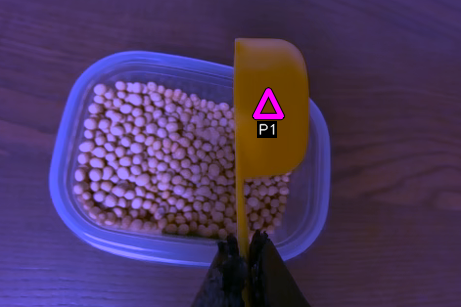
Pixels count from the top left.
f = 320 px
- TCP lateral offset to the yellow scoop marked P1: 11 mm right.
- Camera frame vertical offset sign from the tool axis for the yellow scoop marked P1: Up.
